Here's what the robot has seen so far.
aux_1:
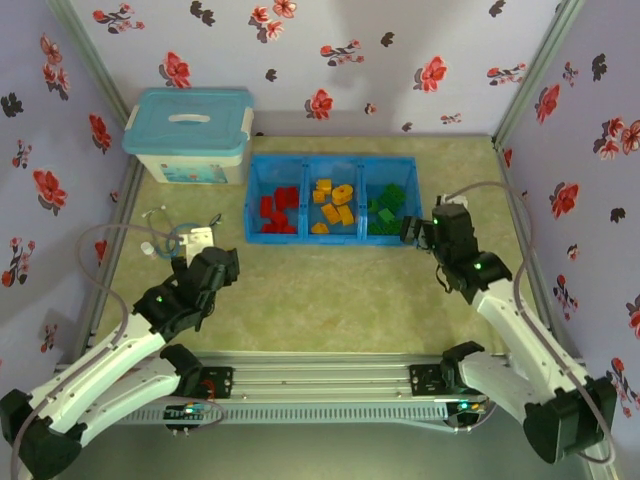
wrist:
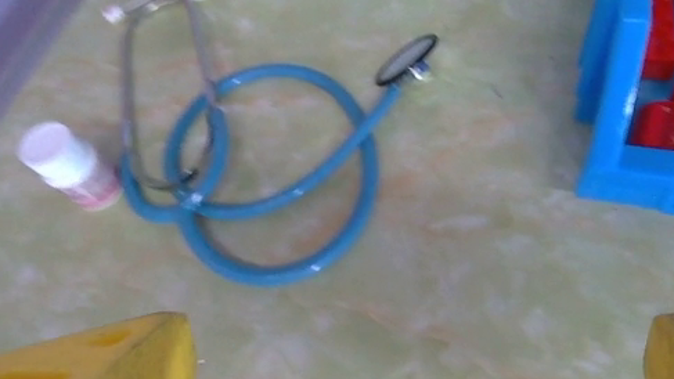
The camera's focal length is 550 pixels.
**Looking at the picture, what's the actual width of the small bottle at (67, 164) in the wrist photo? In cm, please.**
2.7

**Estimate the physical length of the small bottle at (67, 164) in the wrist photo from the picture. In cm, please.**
5.7

